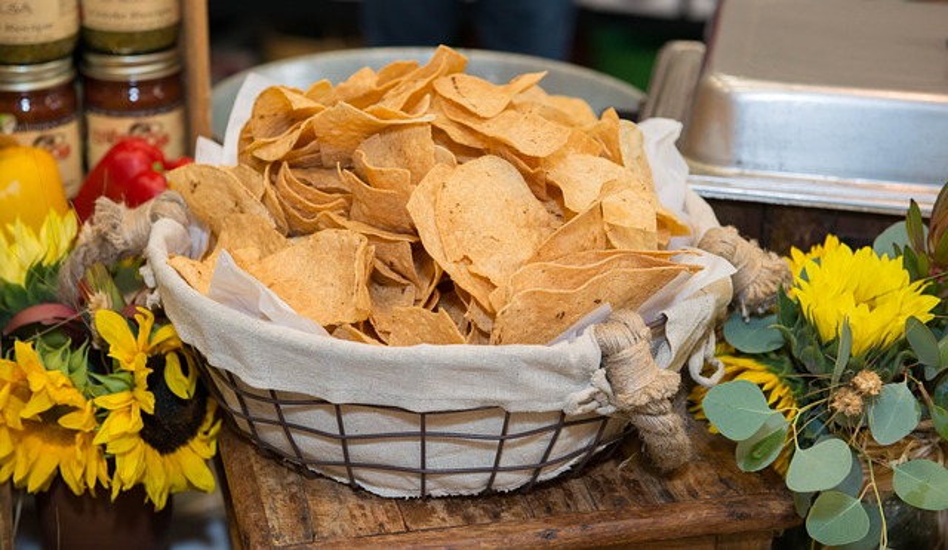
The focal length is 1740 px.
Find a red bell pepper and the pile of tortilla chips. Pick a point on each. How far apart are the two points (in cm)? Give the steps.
Red bell pepper: pixel (125, 175), depth ≈ 150.6 cm
Pile of tortilla chips: pixel (434, 208), depth ≈ 120.4 cm
Offset in the image plane ≈ 27.8 cm
Depth offset = 150.6 - 120.4 = 30.2 cm
Total distance = sqrt(offset in the image plane^2 + depth offset^2) = sqrt(27.8^2 + 30.2^2) = 41.0 cm
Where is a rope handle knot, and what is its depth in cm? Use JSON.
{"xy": [643, 389], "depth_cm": 111.8}
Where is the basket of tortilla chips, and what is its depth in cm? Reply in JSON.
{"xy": [440, 279], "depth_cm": 123.0}
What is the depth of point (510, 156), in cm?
125.7
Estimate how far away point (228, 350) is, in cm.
114.1
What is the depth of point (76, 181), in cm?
156.9
